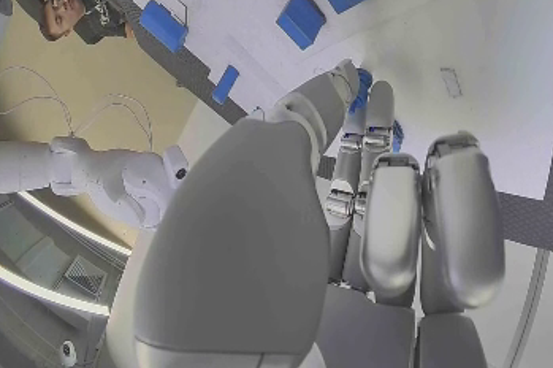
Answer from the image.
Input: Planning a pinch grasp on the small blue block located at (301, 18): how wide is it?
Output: 21 millimeters
